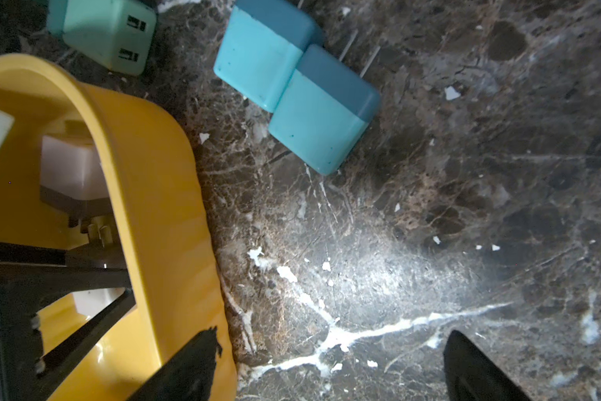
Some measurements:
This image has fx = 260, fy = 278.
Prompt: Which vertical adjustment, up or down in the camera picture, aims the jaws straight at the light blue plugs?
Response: up

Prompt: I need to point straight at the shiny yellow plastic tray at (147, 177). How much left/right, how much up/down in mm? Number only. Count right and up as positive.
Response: -83, 39

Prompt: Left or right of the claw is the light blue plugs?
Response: left

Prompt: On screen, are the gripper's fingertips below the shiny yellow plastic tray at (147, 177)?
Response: yes

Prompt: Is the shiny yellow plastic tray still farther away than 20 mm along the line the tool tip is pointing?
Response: yes

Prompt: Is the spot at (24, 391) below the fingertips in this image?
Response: yes

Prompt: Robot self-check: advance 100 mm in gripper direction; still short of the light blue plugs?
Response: no

